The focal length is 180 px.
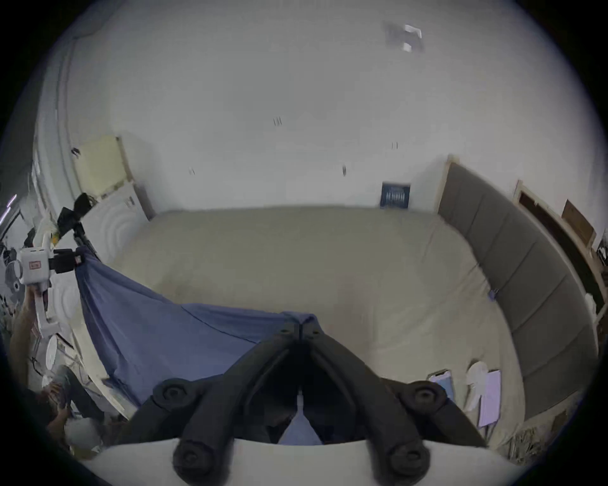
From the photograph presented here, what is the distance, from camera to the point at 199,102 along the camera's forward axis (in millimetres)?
715

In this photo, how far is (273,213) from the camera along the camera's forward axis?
3.202ft

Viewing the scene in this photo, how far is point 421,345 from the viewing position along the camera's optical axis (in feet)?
1.172

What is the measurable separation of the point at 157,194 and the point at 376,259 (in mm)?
1637

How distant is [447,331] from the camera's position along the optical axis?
360 millimetres

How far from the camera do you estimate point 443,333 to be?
14.27 inches

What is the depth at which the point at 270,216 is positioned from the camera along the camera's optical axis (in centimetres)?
94.9

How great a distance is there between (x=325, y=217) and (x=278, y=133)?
51.5cm

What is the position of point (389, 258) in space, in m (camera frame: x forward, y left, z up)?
(0.620, -0.316, -0.055)

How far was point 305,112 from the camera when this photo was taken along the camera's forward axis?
75.1 centimetres

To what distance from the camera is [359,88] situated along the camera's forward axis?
0.635m

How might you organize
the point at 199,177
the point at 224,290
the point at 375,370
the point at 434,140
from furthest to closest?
1. the point at 199,177
2. the point at 434,140
3. the point at 224,290
4. the point at 375,370

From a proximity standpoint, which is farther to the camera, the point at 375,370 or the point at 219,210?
the point at 219,210

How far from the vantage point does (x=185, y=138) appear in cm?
85.9

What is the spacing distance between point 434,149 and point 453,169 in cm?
16.4

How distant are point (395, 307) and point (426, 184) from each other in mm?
822

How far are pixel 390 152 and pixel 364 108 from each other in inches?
10.70

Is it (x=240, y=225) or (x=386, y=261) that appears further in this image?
(x=240, y=225)

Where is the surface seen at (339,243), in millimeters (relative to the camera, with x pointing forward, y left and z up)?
(718, -143, 0)

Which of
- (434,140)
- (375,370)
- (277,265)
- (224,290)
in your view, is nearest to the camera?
(375,370)

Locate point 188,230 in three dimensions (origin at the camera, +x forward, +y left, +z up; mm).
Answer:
(912, 677, 75)

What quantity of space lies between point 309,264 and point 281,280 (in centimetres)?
12.0

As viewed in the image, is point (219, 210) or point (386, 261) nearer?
point (386, 261)
